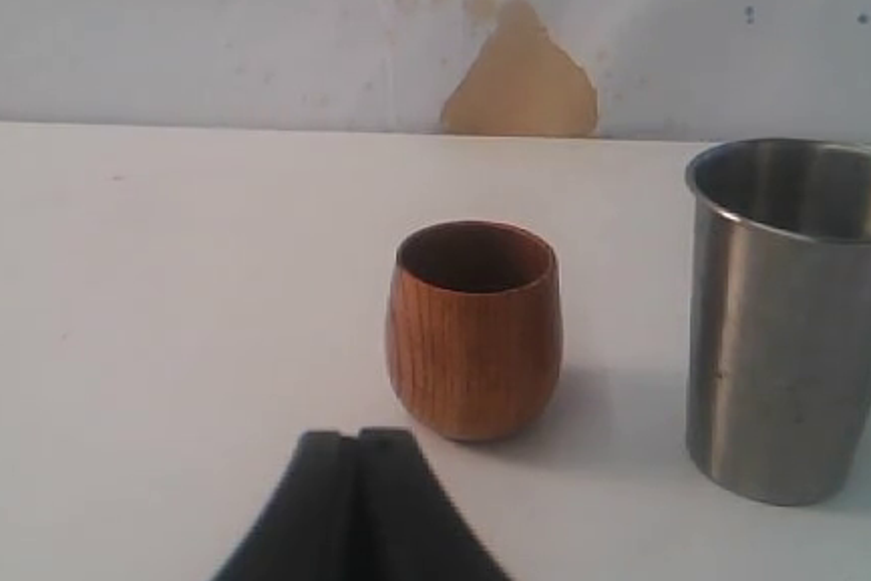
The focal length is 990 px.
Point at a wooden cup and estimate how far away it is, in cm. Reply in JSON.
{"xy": [473, 316], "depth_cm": 39.3}
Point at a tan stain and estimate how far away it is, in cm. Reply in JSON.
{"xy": [524, 85], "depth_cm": 68.3}
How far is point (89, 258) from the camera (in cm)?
56.7
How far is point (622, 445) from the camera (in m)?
0.421
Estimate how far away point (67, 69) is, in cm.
72.7
